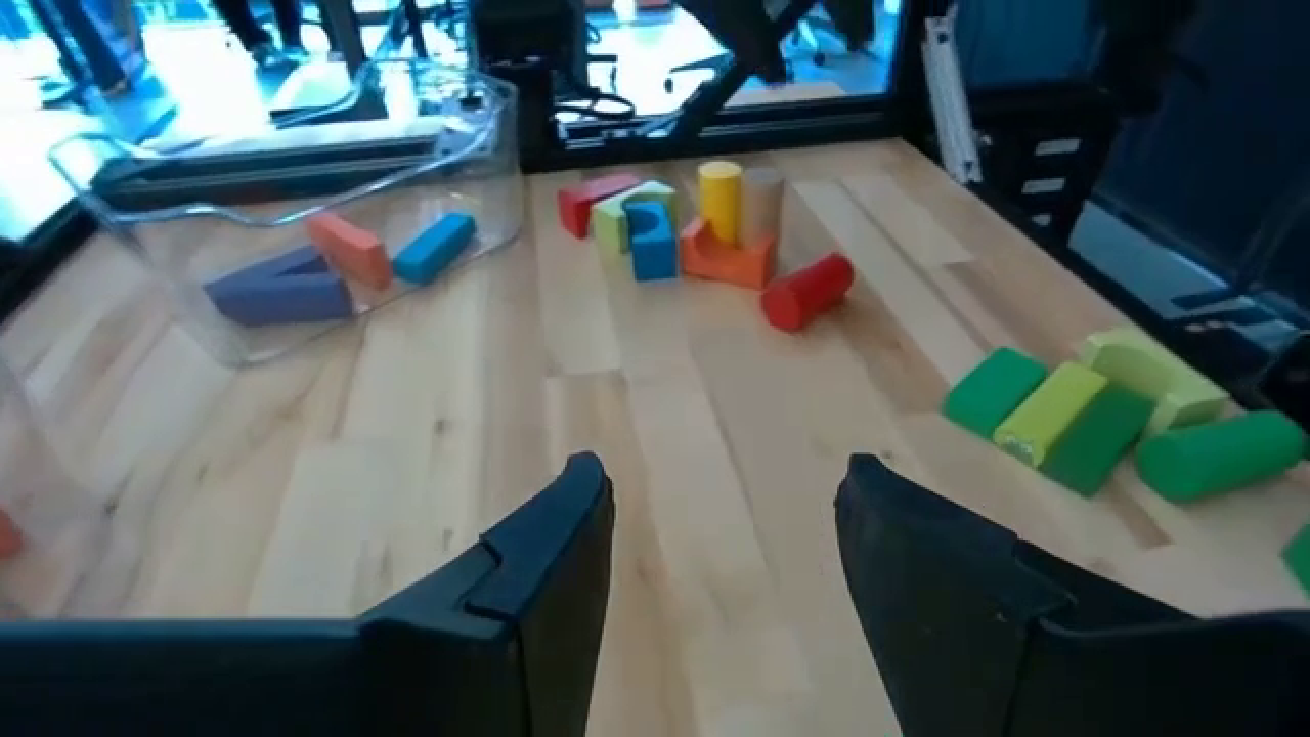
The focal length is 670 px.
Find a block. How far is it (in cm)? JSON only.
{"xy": [580, 195], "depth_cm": 50.6}
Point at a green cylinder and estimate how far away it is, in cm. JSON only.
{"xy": [1202, 459], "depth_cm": 29.2}
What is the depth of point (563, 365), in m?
0.394
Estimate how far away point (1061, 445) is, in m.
0.315
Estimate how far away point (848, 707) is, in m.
0.238
